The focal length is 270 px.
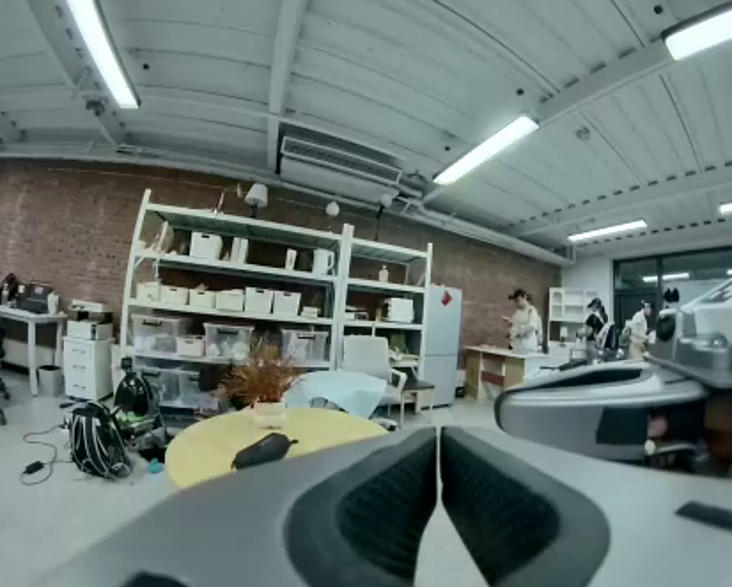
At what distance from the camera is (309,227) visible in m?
3.209

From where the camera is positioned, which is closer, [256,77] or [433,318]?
[256,77]

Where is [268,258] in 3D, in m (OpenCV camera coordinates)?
(-1.095, -0.391, 3.029)

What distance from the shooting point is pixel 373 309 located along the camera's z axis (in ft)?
10.826

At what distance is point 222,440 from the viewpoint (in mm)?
648

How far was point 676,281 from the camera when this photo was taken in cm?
262.9

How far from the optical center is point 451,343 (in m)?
3.087

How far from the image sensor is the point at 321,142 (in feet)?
8.242

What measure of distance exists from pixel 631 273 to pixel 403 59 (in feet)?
17.031

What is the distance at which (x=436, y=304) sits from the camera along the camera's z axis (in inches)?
120.90

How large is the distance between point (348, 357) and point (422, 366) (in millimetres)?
923

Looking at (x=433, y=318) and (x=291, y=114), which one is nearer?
(x=291, y=114)

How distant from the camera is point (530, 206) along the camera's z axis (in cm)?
324.7

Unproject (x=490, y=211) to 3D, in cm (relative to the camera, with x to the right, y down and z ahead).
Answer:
(186.2, -128.9, 371.3)

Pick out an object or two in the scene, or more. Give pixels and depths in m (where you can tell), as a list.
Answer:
- glasses case [261, 453]
- table [213, 453]: 0.578 m

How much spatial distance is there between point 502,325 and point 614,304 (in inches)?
94.51

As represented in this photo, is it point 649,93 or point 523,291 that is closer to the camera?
point 649,93

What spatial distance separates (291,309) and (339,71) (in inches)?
79.83
